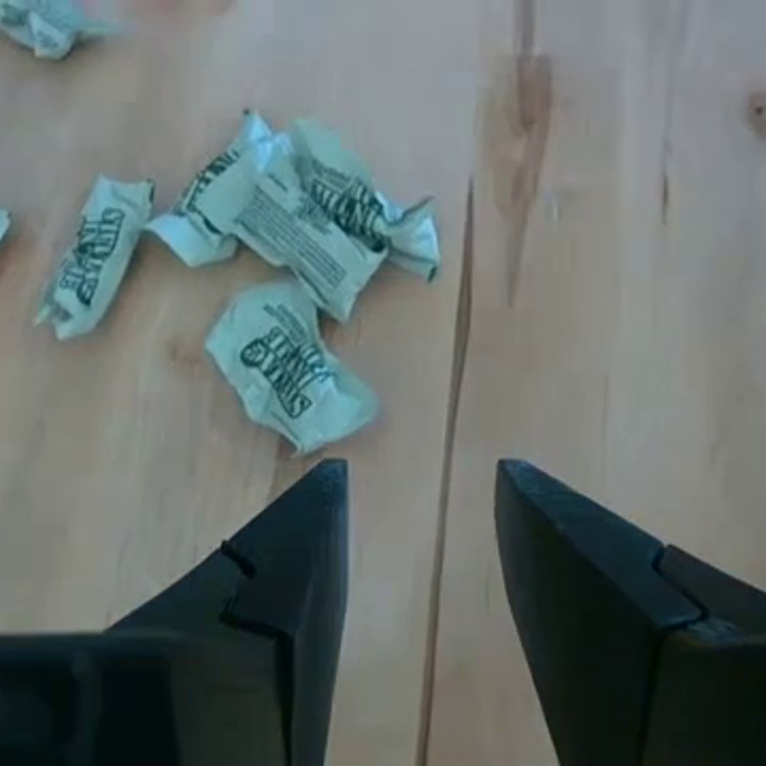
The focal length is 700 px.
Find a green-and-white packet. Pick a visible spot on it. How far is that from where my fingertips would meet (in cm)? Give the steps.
Where the fingertips would meet: at (436, 499), depth ≈ 10.9 cm
Green-and-white packet: at (79, 296), depth ≈ 19.3 cm
Forward = object depth - fingertip depth = 19.3 - 10.9 = 8.4 cm
Right of the fingertips ≈ -9.1 cm
Down from the fingertips ≈ -4.2 cm
Distance = sqrt(forward^2 + right^2 + down^2) = sqrt(8.4^2 + (-9.1)^2 + (-4.2)^2) = 13.1 cm
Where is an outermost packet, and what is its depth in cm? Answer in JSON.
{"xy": [196, 241], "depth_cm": 19.6}
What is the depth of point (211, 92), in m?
0.23
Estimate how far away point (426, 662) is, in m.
0.16
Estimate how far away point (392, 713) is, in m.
0.16
